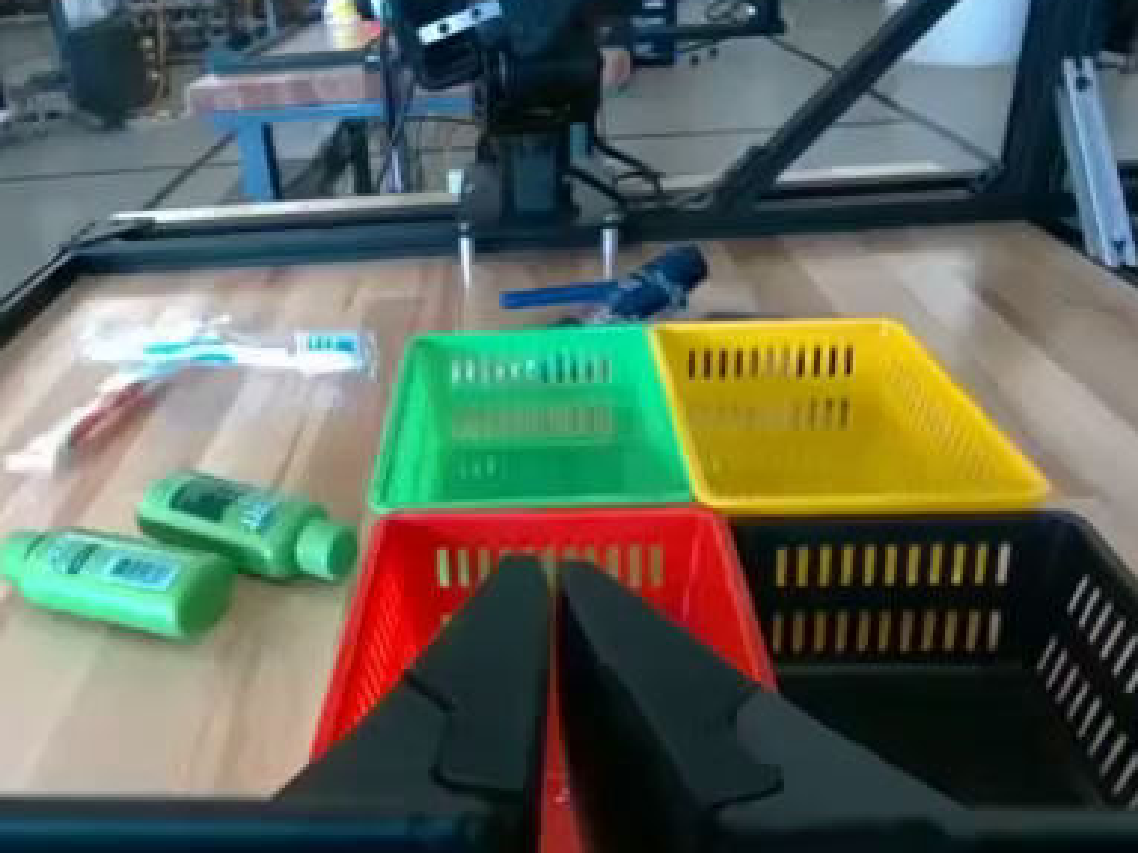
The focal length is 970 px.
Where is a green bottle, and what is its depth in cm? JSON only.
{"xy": [245, 521], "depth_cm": 39.1}
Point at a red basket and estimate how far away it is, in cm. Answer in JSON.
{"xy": [661, 548], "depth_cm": 31.2}
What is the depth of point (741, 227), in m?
0.72
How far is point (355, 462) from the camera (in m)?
0.47
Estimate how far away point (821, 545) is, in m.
0.31
